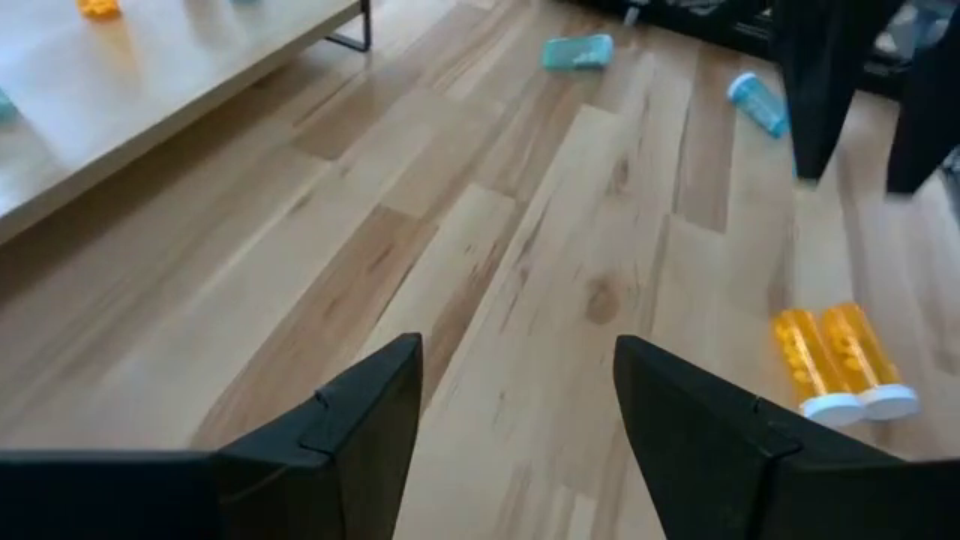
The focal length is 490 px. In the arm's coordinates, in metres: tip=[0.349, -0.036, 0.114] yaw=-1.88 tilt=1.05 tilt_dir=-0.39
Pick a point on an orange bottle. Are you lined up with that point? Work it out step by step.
Orange bottle: pixel (831, 407)
Going straight down, the gripper lands at: (468, 508)
Error right in the picture ≈ 0.180 m
Error up in the picture ≈ 0.048 m
Picture right, in the arm's axes = (cos(yaw), sin(yaw)) = (cos(-1.88), sin(-1.88)) = (-0.304, -0.953)
Picture up, in the arm's axes = (-sin(yaw), cos(yaw)) = (0.953, -0.304)
Move = error right × picture right + error up × picture up = 0.180 × (-0.304, -0.953) + 0.048 × (0.953, -0.304) = (-0.009, -0.186) m
Goal = tip + move = (0.349, -0.036) + (-0.009, -0.186) = (0.340, -0.222) m
Distance to move = √((-0.009)² + (-0.186)²) = 0.186 m
Lined up (within 0.02 m)? 0.186 ≥ 0.02, so no
